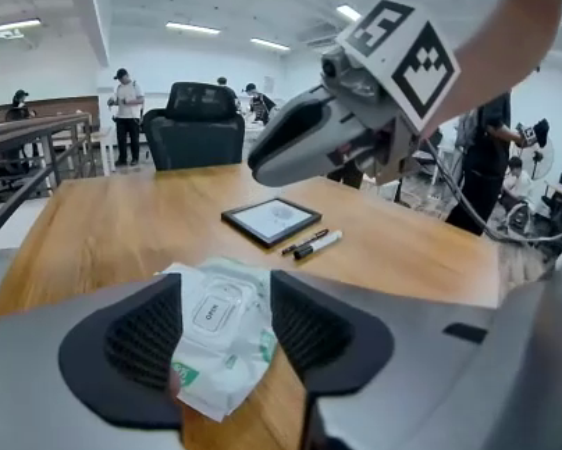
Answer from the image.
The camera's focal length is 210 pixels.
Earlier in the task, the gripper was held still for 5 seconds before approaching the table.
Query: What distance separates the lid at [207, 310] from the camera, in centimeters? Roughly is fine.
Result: 22 centimetres.
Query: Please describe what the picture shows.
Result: A gripper reaches towards a pack of wipes on a wooden table, with a second gripper, a framed tablet-like object and pens nearby, and several people in the room behind.
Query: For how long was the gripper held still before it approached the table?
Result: 5 seconds
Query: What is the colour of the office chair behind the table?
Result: Black
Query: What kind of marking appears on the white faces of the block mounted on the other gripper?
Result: Black-and-white square fiducial patterns
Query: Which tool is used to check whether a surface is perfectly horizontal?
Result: A spirit level
